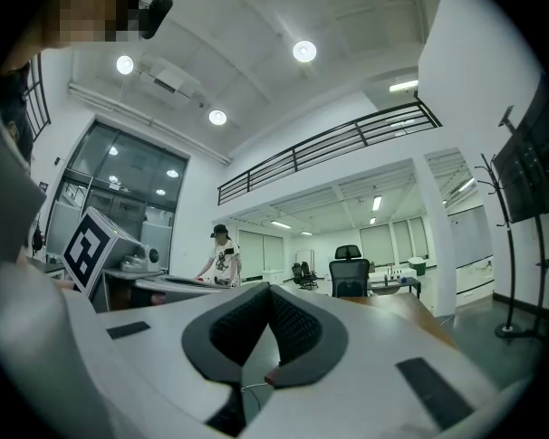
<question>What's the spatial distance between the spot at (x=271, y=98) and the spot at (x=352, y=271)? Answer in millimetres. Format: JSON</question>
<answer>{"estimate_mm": 4800}</answer>
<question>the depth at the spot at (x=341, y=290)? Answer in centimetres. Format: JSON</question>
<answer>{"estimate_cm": 151.8}</answer>
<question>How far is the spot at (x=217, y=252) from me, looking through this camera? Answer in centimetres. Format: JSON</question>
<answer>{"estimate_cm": 194.0}</answer>
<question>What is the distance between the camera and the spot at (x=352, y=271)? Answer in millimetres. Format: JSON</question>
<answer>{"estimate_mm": 1530}</answer>
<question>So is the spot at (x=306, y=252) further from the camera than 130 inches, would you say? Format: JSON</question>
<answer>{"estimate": true}</answer>
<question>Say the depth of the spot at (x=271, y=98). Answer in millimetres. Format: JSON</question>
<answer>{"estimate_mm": 3316}</answer>
